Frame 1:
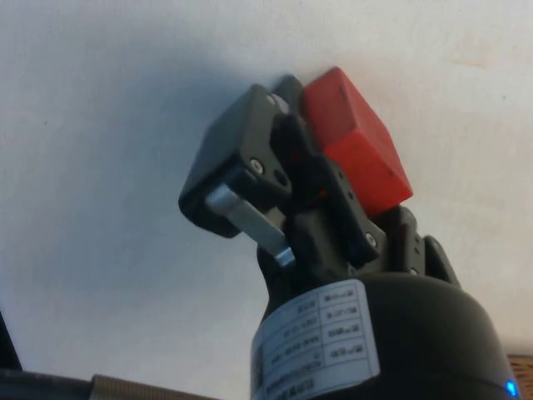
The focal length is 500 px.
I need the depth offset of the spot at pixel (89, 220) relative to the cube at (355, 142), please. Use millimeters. 101
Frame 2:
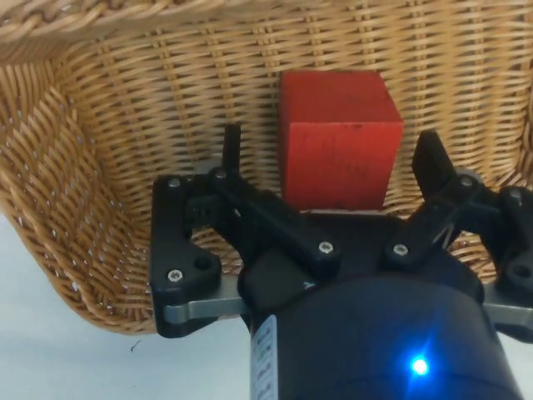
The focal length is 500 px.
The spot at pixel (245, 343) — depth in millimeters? 427
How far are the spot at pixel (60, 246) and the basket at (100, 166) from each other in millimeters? 52
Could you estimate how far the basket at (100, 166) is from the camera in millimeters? 283
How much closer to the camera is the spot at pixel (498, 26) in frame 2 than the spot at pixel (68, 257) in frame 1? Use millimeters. 68
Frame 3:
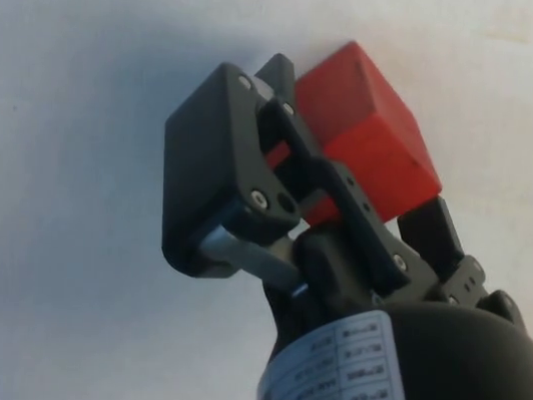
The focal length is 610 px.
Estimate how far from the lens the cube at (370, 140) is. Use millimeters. 206
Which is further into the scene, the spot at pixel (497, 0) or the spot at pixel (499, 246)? spot at pixel (499, 246)
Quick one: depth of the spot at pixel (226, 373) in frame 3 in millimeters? 385
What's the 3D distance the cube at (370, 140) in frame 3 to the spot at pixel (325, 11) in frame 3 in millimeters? 60
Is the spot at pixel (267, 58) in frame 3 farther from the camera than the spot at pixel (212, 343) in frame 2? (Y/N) N
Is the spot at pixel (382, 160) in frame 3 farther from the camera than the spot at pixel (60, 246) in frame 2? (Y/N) N
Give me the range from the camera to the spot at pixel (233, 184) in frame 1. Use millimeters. 140
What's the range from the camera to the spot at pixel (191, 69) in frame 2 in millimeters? 250
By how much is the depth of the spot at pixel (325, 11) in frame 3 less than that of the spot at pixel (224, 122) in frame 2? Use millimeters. 36
